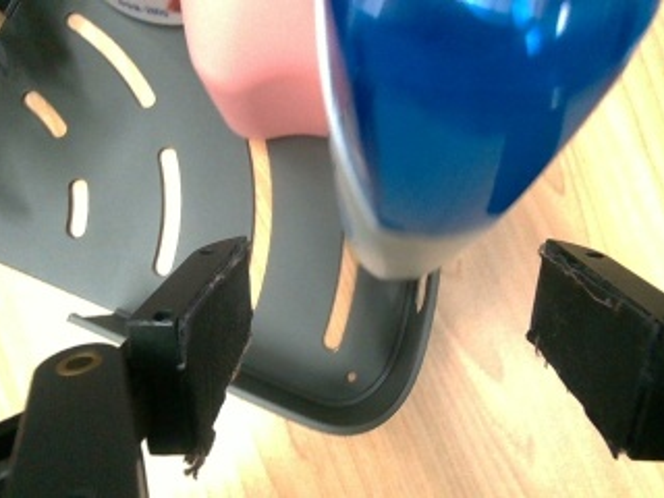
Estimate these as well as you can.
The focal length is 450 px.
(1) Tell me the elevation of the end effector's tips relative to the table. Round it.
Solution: The tips are 9 centimetres up.
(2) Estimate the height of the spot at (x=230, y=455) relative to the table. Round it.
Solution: Its height is 0 centimetres.
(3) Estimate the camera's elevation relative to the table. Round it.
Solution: The camera is at 20 centimetres.
